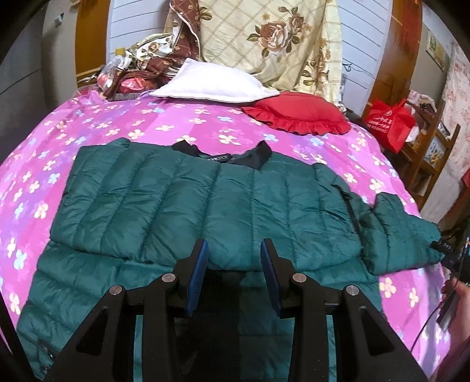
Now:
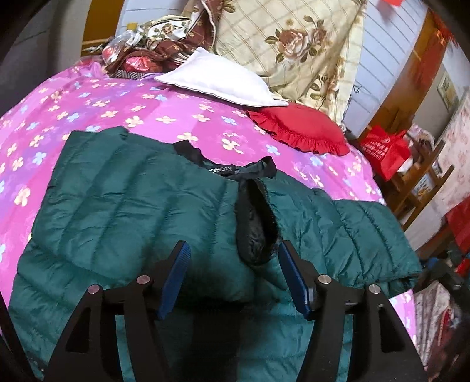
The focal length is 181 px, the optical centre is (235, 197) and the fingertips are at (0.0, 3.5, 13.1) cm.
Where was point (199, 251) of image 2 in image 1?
[192, 223]
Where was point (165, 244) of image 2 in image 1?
[164, 221]
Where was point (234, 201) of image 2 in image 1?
[227, 179]
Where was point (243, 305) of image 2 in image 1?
[242, 274]
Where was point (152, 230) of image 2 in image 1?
[151, 211]
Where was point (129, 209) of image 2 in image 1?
[132, 198]
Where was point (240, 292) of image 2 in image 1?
[236, 259]
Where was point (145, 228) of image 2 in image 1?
[146, 210]
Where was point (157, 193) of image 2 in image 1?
[155, 182]
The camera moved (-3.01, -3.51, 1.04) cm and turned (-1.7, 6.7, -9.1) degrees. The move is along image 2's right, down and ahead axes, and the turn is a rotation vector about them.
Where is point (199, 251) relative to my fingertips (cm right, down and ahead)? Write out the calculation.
Match in image 1: (192, 223)
Lens distortion: small
Without the rotation = (192, 223) rotated by (1.7, -6.7, 9.1) degrees = (166, 209)
Disparity in y = 209 - 251 = -42 px
Pixels from centre = 209 - 197 = 12 px
Depth = (focal length * move down - pixels from centre * move ahead) / disparity = (181 * (-3.51) - 12 * 1.04) / (-42) = (-635.31 - 12.48) / (-42) = -647.79 / (-42) = 15.4 cm
Right of the camera: about -3.2 cm
Down from the camera: about 4.8 cm
Offset = (right, down, depth) - fingertips = (-3.2, 4.8, 15.4) - (0.0, 3.5, 13.1) = (-3.2, 1.3, 2.3) cm
If I closed now, would that point be between the fingertips? no
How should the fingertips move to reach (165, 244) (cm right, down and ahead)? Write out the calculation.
Match in image 1: (164, 221)
Lens distortion: too large to triangulate
Depth: about 14.4 cm
Right of the camera: about -6.0 cm
Down from the camera: about 4.0 cm
Offset = (right, down, depth) - fingertips = (-6.0, 4.0, 14.4) - (0.0, 3.5, 13.1) = (-6.0, 0.5, 1.3) cm
If I closed now, would that point be between the fingertips? no
